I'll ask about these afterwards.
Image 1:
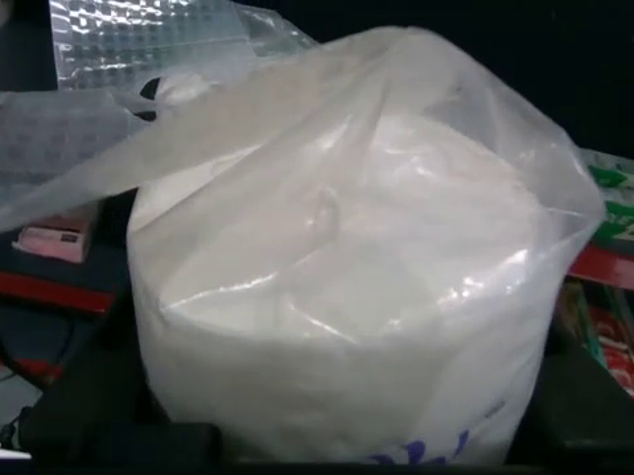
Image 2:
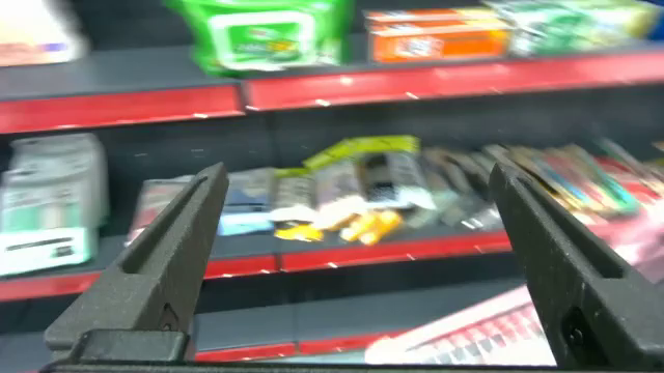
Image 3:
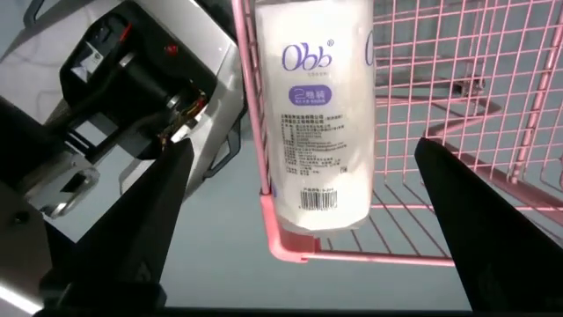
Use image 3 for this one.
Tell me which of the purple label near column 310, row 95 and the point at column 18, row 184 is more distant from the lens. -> the point at column 18, row 184
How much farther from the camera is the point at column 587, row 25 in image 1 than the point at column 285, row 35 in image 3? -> 42.7 centimeters
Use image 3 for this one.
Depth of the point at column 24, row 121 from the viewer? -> around 28.6 centimeters
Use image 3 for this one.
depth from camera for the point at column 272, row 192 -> around 23.7 centimeters
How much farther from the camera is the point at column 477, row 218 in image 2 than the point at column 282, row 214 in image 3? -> 51.5 centimeters
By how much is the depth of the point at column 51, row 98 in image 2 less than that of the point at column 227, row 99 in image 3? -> 27.7 centimeters
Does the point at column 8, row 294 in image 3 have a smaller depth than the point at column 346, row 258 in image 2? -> yes
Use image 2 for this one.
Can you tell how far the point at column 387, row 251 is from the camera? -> around 72.7 centimeters
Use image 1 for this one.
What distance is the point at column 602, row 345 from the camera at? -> around 89.6 centimeters
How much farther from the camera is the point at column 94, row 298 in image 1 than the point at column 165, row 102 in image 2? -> 29.2 centimeters
